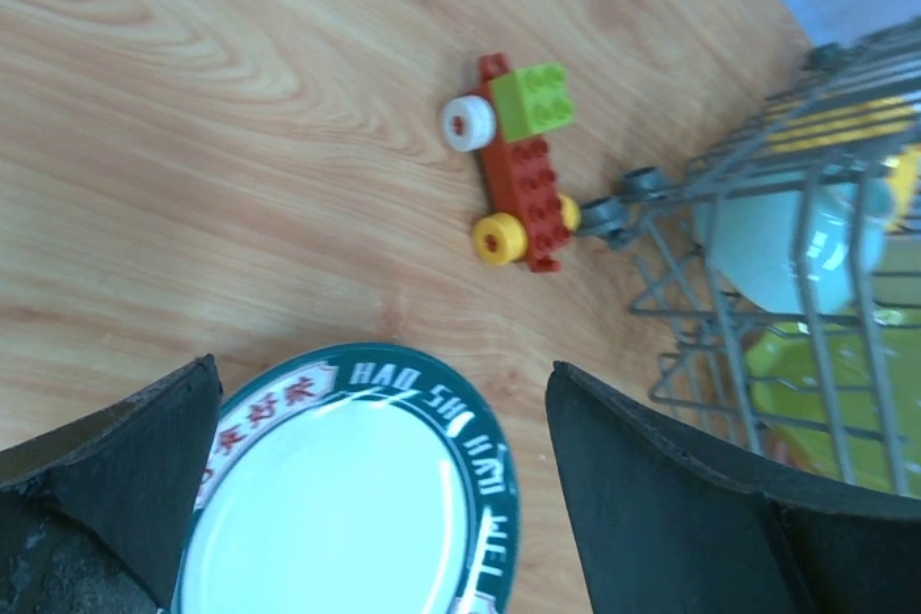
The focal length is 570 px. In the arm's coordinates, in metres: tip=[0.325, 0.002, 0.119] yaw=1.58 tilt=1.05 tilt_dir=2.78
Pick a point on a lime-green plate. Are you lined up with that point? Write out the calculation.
Lime-green plate: at (781, 357)
Going straight down, the gripper lands at: (243, 355)
Error right in the image ~ 0.413 m
Error up in the image ~ -0.005 m
Image right, in the arm's axes = (cos(yaw), sin(yaw)) = (cos(1.58), sin(1.58)) = (-0.009, 1.000)
Image up, in the arm's axes = (-sin(yaw), cos(yaw)) = (-1.000, -0.009)
Move = error right * image right + error up * image up = 0.413 * (-0.009, 1.000) + (-0.005) * (-1.000, -0.009) = (0.001, 0.413) m
Goal = tip + move = (0.325, 0.002) + (0.001, 0.413) = (0.326, 0.415) m
Distance to move = sqrt(0.001**2 + 0.413**2) = 0.413 m
Lined up (within 0.02 m)? 0.413 >= 0.02, so no
